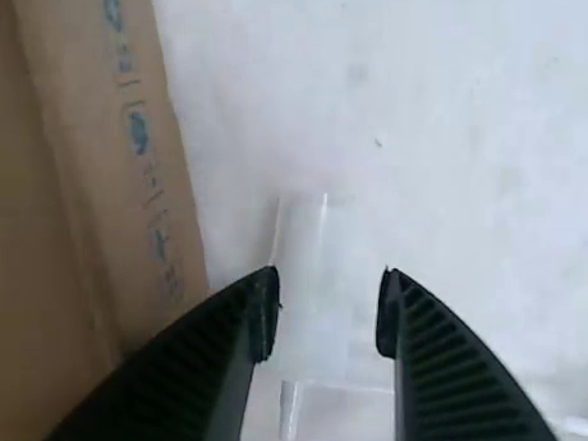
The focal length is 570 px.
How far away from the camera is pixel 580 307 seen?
151mm

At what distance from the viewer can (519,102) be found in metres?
0.143

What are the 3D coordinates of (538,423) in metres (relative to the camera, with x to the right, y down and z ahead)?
(0.038, 0.032, 0.088)

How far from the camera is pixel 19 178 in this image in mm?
168

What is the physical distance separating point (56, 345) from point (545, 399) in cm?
14.2

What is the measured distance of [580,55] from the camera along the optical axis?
14.0 cm

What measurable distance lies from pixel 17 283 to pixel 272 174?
3.33 inches

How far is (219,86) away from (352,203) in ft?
0.152

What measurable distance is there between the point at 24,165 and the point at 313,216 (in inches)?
3.29

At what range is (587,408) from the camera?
0.157 m

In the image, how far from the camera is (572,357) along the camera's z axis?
6.06 inches

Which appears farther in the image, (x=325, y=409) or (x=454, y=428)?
(x=325, y=409)

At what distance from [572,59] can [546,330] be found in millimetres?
71

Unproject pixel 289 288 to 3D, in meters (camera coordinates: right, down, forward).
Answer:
(-0.001, 0.019, 0.159)

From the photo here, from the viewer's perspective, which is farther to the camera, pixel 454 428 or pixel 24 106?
pixel 24 106

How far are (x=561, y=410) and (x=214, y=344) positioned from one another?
0.349 feet

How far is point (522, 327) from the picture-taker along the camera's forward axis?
0.154m

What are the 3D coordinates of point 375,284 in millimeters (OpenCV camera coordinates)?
(22, 17, 156)

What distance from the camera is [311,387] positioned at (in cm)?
16.5

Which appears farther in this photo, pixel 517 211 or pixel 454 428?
pixel 517 211

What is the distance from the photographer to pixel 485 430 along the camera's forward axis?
0.088 metres
